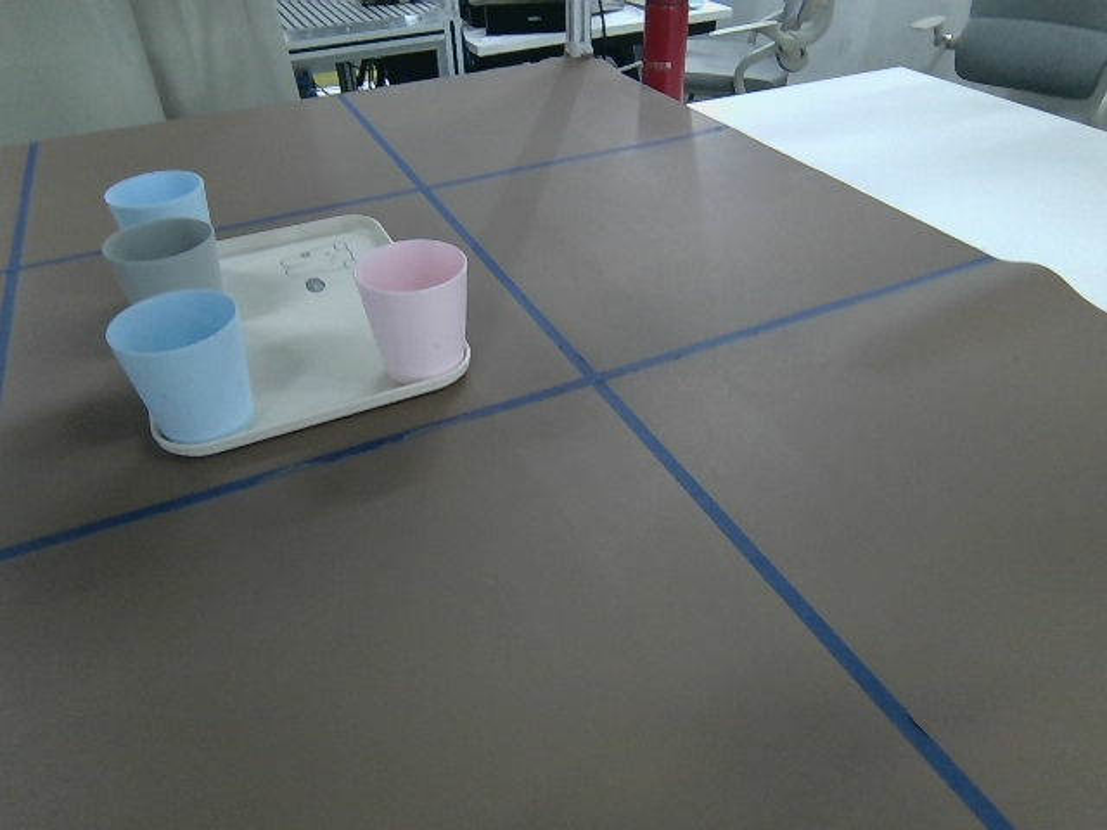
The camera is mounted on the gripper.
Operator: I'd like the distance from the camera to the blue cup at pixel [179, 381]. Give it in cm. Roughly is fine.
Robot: The blue cup at pixel [179, 381] sits about 48 cm away.
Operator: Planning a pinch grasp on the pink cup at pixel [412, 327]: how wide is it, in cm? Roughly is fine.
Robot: I'd estimate 7 cm.
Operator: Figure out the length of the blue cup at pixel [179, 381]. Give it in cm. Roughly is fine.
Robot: 10 cm.
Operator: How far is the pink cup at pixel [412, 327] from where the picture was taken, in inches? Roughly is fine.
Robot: Estimated at 21 in.
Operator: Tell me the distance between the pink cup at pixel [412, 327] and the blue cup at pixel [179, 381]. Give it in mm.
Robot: Best guess: 146 mm.
